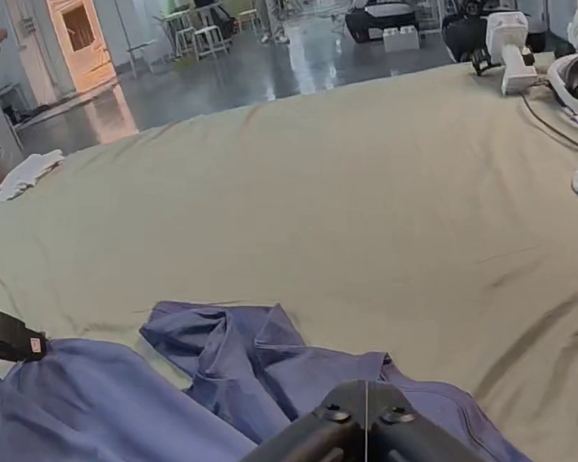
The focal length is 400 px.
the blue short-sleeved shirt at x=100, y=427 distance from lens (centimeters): 35.4
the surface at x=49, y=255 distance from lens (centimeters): 69.9
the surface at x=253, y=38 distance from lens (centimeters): 601.2
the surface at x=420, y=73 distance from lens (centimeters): 99.7
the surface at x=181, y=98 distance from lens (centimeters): 391.8
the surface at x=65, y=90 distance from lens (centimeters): 687.6
